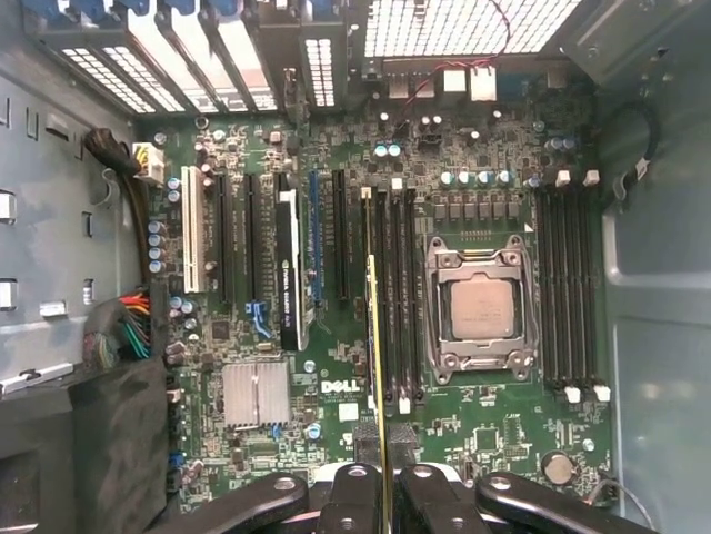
Depth of the processor socket located at (480, 306) from the viewer? (in meters) Leave out the unit.
0.30

how far away is the motherboard located at (333, 223) from the camera in this shot
(in meters) Leave out the unit.
0.31

how far away is the processor socket located at (480, 306) from the motherboard located at (333, 223)
(in meters) Leave out the unit.
0.12

What depth does the camera see the spot at pixel (687, 189) at? (in meters) Leave out the unit.
0.24

Depth reading at the spot at pixel (406, 391)? (in meters) Leave out the unit.
0.30

What depth would a depth sensor at the camera report for the spot at pixel (311, 355)? (in meters) Leave out the unit.
0.31

Distance of the spot at pixel (148, 191) from the lens? (in meters) Leave out the unit.
0.31

